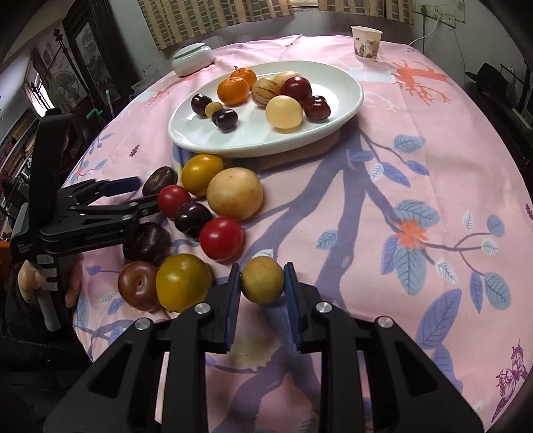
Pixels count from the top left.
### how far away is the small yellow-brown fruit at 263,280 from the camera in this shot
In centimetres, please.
It's roughly 10.5cm from the lens.

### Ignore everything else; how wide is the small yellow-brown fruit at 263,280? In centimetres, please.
I'd put it at 2.6cm.

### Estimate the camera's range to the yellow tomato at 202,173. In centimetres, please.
About 16.9cm.

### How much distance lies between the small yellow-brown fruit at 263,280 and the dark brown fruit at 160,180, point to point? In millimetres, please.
They're about 157mm apart.

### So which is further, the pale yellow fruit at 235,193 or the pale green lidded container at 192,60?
The pale green lidded container is the more distant one.

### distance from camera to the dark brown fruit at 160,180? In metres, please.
I'd estimate 0.192m.

